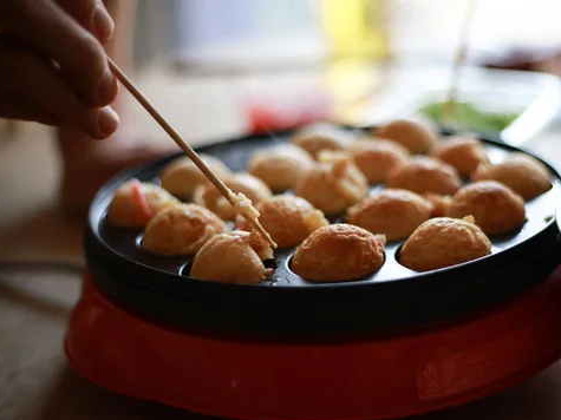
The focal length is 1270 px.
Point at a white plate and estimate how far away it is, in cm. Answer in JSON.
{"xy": [475, 92], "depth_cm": 108.9}
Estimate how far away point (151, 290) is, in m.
0.61
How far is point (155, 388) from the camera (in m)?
0.62
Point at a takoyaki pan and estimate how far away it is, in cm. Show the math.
Location: (330, 231)
Edge pixels: (89, 253), (553, 214)
Size in pixels = √((553 − 89)² + (253 − 214)²) = 466 px
True size ≈ 24.0 cm
Distance = focal length × true size ÷ size in pixels = 1270 × 24.0 ÷ 466 = 65.4 cm
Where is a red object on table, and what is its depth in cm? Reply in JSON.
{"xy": [331, 365], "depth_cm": 59.0}
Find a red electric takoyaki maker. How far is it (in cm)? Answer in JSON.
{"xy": [324, 325], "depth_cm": 58.7}
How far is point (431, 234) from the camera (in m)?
0.63
